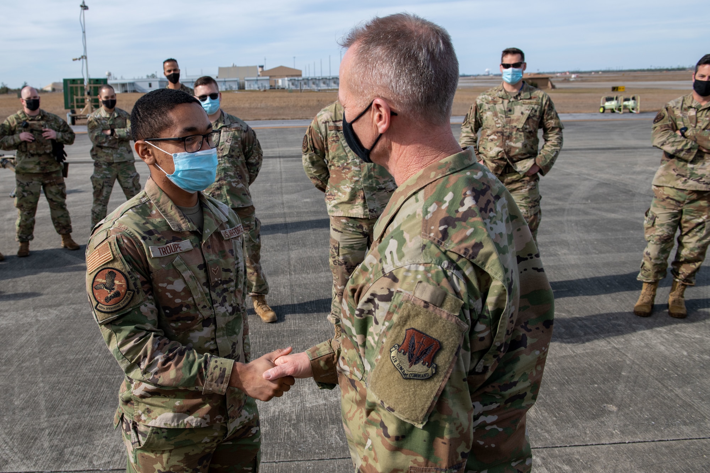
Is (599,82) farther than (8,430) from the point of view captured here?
Yes

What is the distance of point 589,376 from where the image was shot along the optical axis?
3.67m

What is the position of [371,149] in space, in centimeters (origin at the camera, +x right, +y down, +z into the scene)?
(5, -26, 152)

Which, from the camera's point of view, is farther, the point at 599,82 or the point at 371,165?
the point at 599,82

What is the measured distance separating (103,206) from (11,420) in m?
4.33

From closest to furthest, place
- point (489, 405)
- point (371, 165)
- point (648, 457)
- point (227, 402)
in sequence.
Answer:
point (489, 405) < point (227, 402) < point (648, 457) < point (371, 165)

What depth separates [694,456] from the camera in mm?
2877

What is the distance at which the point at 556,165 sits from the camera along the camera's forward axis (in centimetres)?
1166

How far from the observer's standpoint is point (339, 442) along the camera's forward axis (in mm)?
3035

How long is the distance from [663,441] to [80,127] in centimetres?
2259

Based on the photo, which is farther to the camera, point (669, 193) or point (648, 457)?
point (669, 193)

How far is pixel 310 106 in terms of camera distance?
31.9m

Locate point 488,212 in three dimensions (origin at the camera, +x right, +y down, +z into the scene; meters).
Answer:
(0.35, -0.06, 1.32)

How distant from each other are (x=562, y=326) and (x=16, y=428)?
4114 millimetres

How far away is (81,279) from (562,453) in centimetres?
503

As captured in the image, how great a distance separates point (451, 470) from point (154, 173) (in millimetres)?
1560

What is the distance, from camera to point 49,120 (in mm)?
6859

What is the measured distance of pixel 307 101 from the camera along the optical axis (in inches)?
1411

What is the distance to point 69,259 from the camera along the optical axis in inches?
246

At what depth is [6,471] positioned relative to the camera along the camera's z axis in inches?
111

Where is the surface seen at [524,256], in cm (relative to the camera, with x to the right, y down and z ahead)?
(50, 6, 151)

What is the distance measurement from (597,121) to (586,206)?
14.7 metres

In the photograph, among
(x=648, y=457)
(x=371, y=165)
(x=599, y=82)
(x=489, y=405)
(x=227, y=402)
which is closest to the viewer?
(x=489, y=405)
